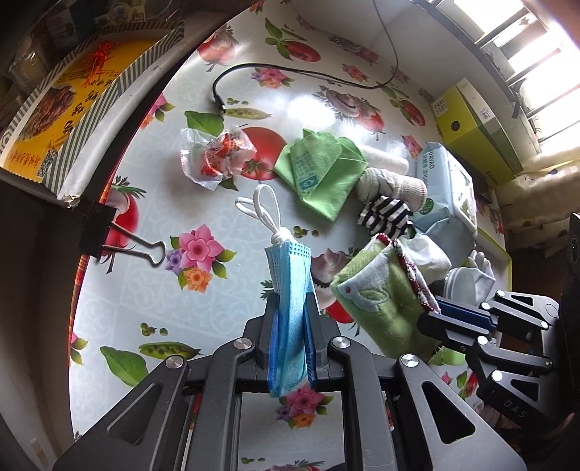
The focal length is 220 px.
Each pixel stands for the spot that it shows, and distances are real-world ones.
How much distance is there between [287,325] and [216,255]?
0.109 metres

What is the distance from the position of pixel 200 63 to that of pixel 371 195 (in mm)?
261

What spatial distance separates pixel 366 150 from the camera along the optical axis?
0.221m

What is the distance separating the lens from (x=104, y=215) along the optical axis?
6.18 inches

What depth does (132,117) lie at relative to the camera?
0.202 metres

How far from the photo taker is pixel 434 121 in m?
0.372

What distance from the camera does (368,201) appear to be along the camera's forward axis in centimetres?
21.4

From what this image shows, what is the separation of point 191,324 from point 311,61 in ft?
1.348

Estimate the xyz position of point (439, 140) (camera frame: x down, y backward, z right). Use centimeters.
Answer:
(-21.9, -35.7, 32.1)

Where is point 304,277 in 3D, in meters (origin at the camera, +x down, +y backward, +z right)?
(0.017, -0.112, 0.008)

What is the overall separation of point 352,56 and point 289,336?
511mm

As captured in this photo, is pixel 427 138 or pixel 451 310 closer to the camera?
pixel 451 310

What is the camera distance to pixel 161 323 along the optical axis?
16.0 centimetres

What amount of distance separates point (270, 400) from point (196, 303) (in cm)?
11.5

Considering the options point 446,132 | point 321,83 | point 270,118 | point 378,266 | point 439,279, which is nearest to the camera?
point 378,266

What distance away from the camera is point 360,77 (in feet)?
1.027

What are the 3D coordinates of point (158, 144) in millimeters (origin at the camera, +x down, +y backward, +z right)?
(-101, -183, -132)

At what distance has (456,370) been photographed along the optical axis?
254mm

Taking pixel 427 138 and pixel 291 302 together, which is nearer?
pixel 291 302

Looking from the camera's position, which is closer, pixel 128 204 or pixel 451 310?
pixel 451 310

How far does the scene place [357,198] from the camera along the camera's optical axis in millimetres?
241

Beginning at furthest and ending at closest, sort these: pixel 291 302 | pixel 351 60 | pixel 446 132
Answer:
pixel 446 132, pixel 351 60, pixel 291 302

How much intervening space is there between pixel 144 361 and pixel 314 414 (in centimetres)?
17.5
